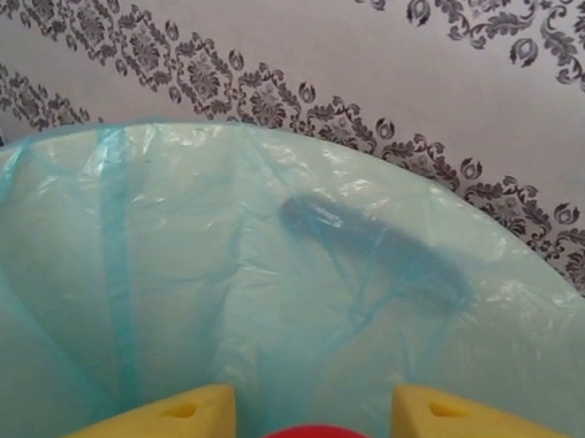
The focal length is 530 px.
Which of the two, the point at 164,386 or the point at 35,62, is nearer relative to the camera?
the point at 164,386

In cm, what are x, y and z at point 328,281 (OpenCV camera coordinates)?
(1.7, 2.8, 24.2)

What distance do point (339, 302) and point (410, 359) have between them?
0.041 metres

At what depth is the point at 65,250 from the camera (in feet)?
0.684

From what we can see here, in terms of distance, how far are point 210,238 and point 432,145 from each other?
15.9 cm

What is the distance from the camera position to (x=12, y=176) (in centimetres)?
18.6

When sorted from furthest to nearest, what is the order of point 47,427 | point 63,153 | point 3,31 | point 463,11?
1. point 3,31
2. point 463,11
3. point 47,427
4. point 63,153

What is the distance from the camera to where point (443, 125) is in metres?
0.311

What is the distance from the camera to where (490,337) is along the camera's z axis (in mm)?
193

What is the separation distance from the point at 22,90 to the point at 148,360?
0.427 m

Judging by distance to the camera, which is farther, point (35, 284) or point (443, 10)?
point (443, 10)

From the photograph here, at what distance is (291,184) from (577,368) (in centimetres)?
12.3

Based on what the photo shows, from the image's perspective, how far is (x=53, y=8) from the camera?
0.456 m

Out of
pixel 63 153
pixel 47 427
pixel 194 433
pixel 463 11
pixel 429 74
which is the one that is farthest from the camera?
pixel 429 74

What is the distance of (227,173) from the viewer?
0.218 meters

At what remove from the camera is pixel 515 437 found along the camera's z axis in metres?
0.070

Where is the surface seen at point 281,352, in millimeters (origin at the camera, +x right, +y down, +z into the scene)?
(-5, 67, 267)

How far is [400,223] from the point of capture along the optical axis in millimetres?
208

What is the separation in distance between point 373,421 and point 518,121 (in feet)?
0.574

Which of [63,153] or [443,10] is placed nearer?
[63,153]

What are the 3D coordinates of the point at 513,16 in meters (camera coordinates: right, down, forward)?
(0.109, -0.100, 0.255)

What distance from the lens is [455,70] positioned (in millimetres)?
288

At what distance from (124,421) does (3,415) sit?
0.155 metres
